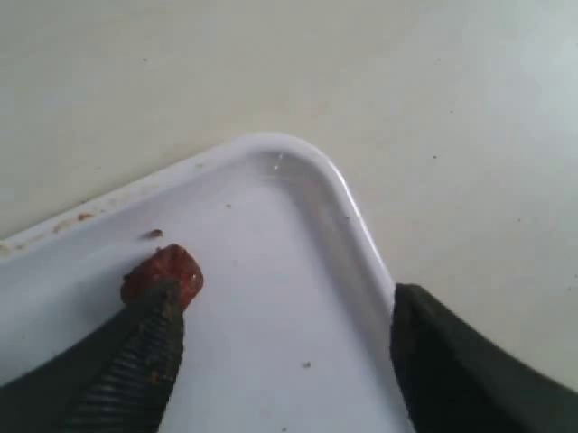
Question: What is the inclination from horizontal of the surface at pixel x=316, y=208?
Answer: ~20 degrees

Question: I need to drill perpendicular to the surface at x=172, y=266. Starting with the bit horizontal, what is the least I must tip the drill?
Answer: ~45 degrees

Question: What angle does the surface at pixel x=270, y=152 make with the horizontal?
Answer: ~36 degrees

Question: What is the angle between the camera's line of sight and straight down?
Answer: ~13 degrees

